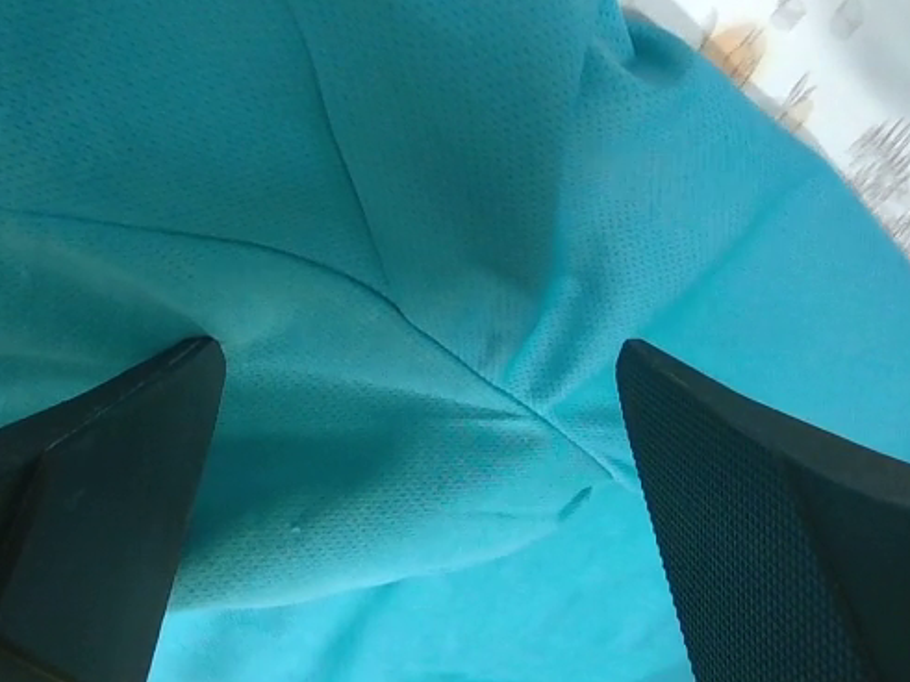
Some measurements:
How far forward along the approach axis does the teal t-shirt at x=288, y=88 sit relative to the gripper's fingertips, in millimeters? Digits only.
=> 14
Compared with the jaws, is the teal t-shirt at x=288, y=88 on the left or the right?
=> left
